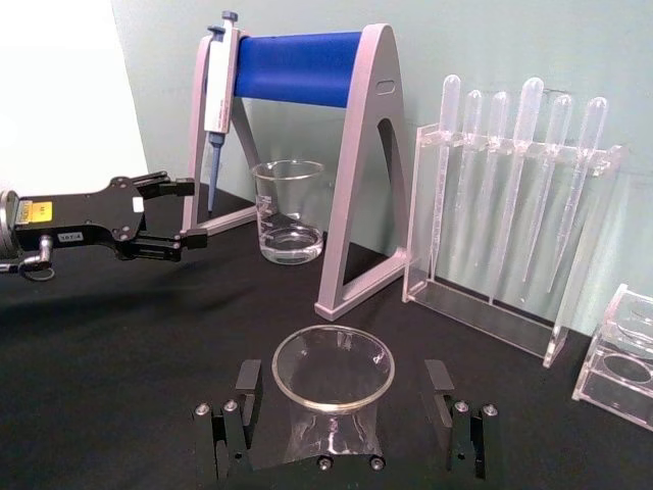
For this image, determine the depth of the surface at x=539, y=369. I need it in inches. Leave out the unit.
13.6

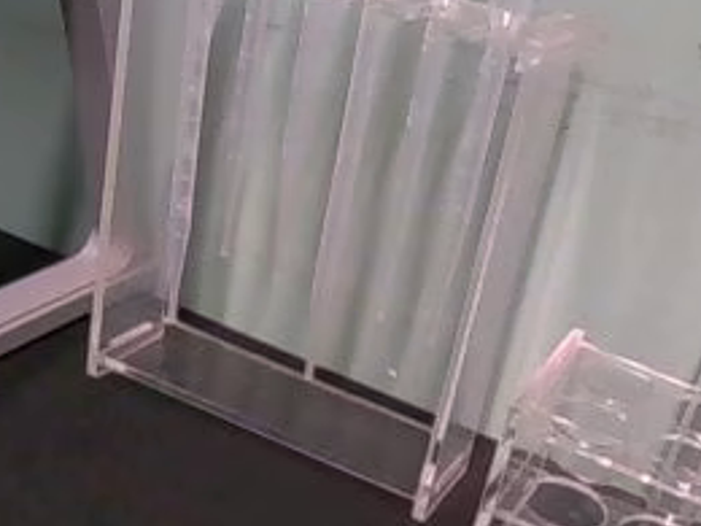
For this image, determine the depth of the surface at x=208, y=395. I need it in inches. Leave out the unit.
17.3

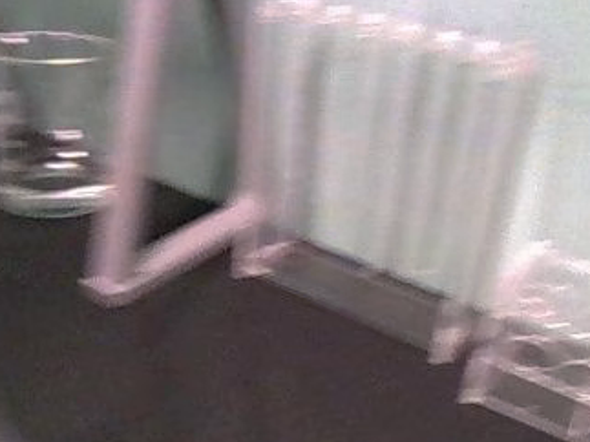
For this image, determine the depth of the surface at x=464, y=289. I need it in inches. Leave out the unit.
18.8

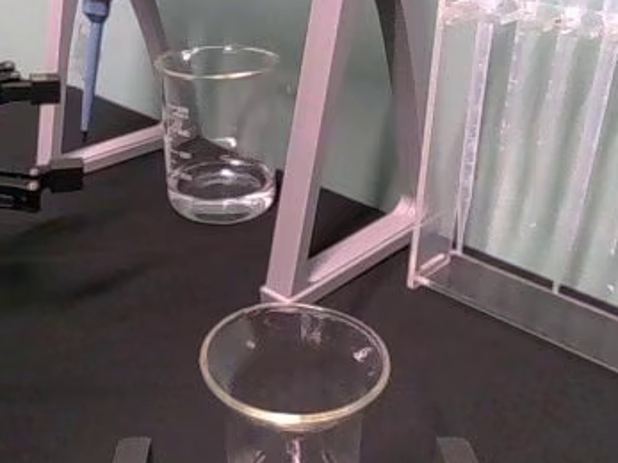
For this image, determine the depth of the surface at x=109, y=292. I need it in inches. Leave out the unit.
17.8

